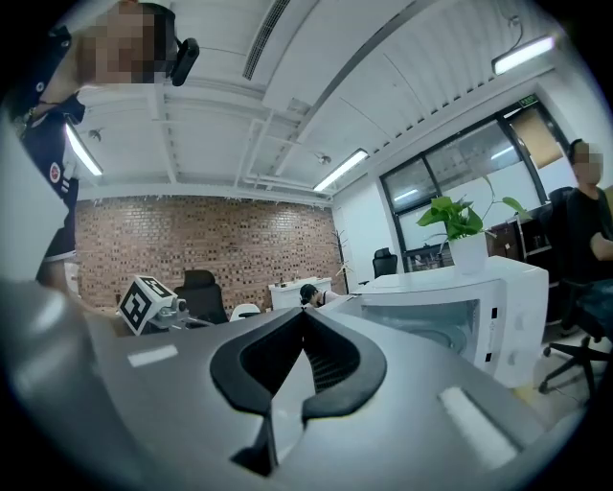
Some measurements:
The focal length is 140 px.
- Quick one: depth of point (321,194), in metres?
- 3.54 m
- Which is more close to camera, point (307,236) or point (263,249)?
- point (263,249)
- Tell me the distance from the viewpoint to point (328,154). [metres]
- 2.34 m
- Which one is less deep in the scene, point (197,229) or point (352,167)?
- point (197,229)
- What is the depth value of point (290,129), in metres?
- 1.74 m
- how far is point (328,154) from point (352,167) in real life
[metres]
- 0.80 m
